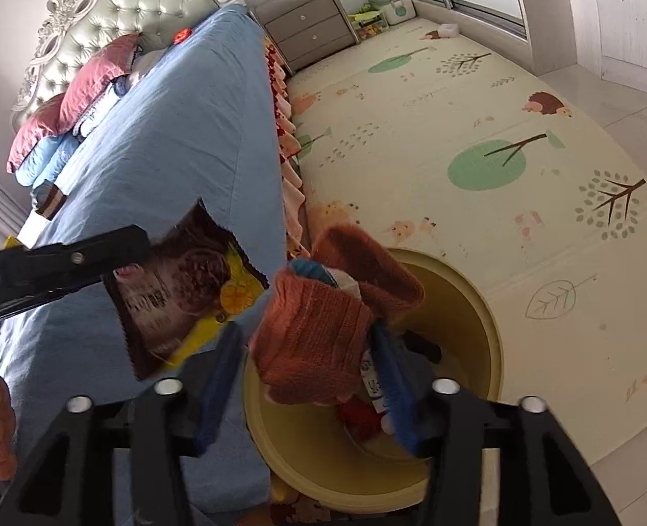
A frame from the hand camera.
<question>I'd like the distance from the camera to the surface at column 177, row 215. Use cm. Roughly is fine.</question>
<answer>Looks like 32 cm.</answer>
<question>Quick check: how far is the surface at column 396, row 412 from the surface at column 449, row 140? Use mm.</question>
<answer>It comes to 845 mm.</answer>
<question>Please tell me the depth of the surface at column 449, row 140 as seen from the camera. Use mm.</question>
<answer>Roughly 763 mm.</answer>
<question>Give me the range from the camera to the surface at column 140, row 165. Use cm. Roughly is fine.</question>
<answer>Approximately 30 cm.</answer>
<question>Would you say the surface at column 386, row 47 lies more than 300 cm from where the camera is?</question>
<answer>No.</answer>
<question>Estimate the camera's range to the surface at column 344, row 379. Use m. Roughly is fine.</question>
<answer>It's roughly 0.11 m from the lens.</answer>
